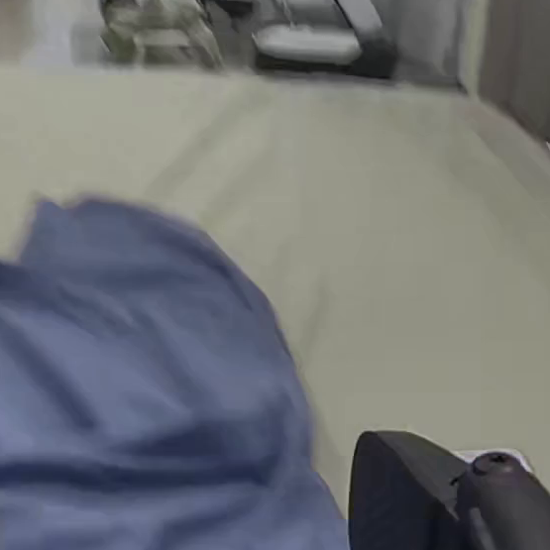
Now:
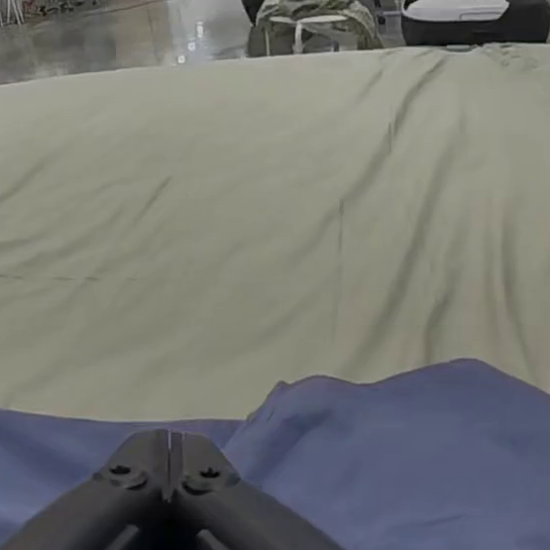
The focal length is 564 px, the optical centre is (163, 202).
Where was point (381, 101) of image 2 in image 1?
[194, 121]
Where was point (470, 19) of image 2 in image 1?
[318, 54]
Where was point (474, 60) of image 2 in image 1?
[302, 93]
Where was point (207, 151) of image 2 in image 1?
[11, 153]
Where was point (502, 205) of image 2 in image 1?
[288, 232]
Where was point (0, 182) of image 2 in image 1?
out of view
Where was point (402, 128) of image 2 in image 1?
[209, 149]
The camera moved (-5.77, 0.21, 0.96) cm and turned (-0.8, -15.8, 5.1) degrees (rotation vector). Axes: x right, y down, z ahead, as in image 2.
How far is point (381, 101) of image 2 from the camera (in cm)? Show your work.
In image 1: (194, 121)
Lens distortion: too large to triangulate
Depth by eye: about 79.1 cm
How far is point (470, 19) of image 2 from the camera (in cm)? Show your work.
In image 1: (318, 54)
Lens distortion: too large to triangulate
Depth by eye: about 215.0 cm
